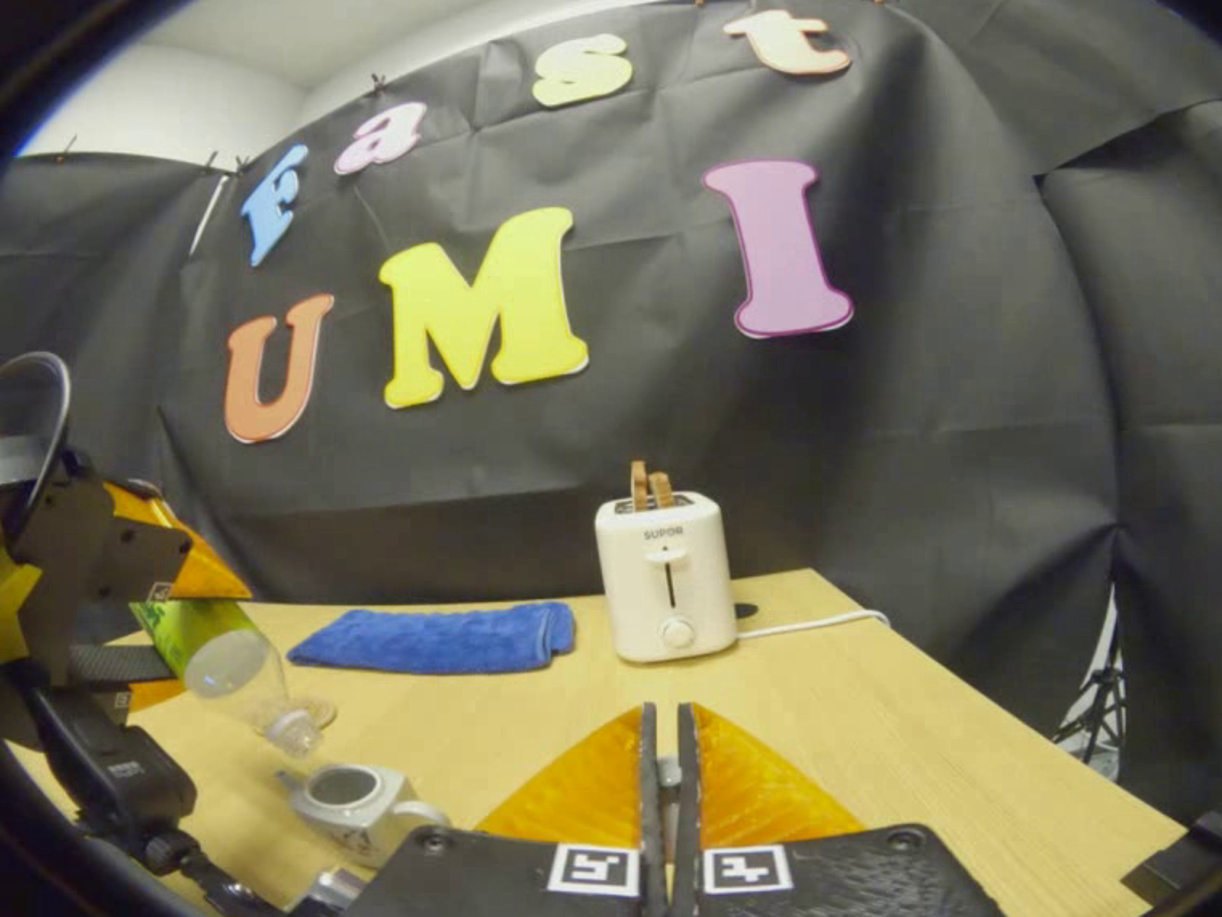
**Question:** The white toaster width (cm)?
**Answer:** 12.1

